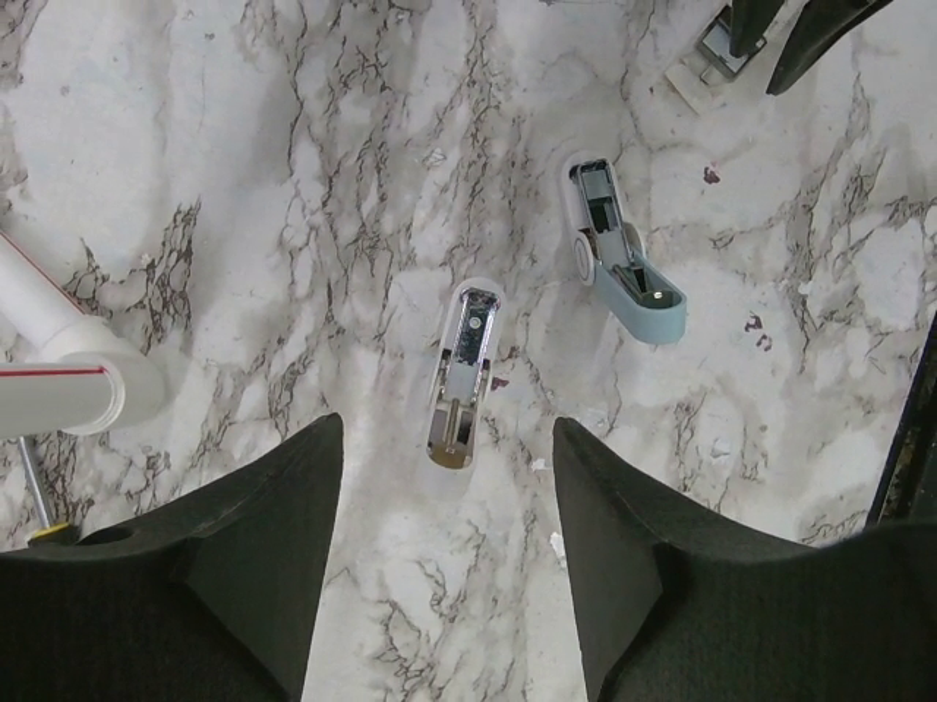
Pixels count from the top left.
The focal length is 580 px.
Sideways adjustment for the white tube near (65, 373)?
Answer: 13.9 centimeters left, approximately.
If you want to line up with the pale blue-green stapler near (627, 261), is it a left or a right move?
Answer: Right, I think.
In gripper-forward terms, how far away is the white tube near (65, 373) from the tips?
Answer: About 4.5 centimeters.
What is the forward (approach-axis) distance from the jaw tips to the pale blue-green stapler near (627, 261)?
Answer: 12.7 centimeters in the pointing direction.
